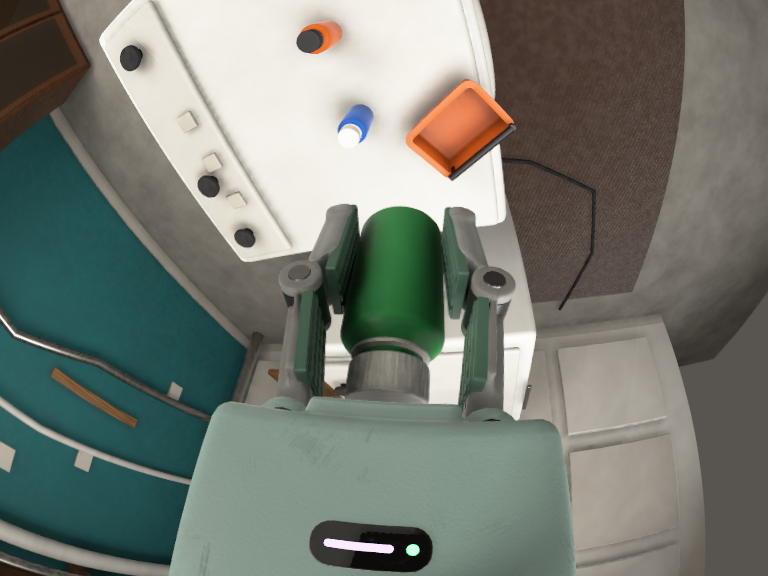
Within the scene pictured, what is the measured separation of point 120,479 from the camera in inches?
57.77

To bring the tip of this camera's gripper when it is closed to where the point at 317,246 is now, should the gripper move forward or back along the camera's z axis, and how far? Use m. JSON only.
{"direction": "back", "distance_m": 0.018}

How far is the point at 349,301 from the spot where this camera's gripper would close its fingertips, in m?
0.03

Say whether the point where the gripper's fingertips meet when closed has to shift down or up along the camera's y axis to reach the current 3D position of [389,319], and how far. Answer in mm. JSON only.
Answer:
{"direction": "down", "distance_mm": 28}

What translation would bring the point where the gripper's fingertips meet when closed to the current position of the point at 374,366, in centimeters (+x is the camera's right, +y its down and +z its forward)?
(-1.0, 4.2, -3.4)

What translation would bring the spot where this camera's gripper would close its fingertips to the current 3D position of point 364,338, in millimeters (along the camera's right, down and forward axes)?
(-13, 35, -25)

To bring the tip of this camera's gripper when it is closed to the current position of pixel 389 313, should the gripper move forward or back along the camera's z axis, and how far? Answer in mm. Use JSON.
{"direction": "back", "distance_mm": 29}

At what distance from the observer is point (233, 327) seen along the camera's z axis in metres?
2.93

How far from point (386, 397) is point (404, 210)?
0.08m

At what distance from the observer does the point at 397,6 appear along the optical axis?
0.33 metres

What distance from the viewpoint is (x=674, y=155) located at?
1080mm

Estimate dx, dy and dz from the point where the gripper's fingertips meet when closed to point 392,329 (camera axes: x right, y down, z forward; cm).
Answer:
(-0.4, 3.1, -2.9)

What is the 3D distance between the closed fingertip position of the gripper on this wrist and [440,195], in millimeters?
486

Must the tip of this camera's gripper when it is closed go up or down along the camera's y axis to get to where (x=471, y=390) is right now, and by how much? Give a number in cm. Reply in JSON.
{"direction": "down", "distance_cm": 4.4}

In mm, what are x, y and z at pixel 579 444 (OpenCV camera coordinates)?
(1288, 1031, 1690)

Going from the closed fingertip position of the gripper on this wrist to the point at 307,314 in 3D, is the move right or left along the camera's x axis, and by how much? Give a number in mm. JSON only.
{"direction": "left", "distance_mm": 29}

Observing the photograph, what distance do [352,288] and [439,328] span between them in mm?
37

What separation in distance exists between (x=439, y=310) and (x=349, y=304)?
33 mm

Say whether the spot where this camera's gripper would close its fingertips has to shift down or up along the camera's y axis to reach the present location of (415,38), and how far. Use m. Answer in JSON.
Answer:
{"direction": "up", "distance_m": 0.343}

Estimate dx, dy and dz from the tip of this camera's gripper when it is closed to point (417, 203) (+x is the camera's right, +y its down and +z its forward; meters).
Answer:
(0.058, -0.145, 0.471)
